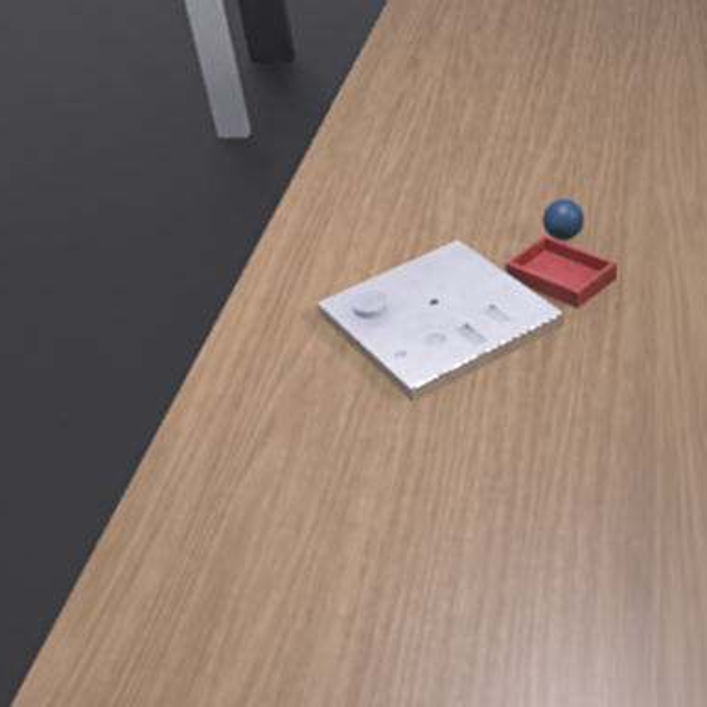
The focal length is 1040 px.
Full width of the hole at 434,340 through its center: 2 centimeters
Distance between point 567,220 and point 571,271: 6 centimeters
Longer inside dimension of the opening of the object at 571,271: 8 centimeters
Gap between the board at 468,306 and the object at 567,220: 7 centimeters
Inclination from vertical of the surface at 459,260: 90°
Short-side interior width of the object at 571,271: 5 centimeters
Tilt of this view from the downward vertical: 53°
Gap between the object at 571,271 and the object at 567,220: 1 centimeter
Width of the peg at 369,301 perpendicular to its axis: 3 centimeters
